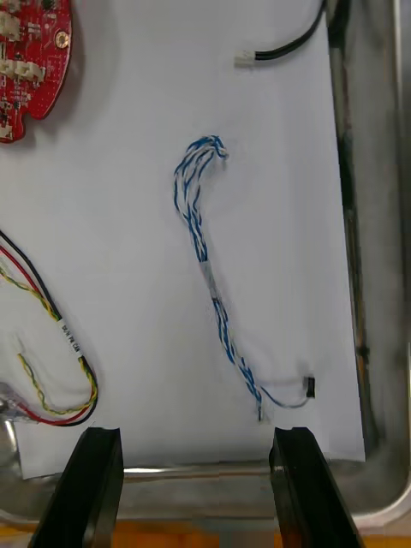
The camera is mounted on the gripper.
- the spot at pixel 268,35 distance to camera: 14 cm.
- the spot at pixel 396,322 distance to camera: 15 cm.
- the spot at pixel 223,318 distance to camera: 18 cm.
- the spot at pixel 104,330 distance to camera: 19 cm.
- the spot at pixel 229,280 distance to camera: 17 cm.
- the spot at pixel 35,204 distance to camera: 18 cm.
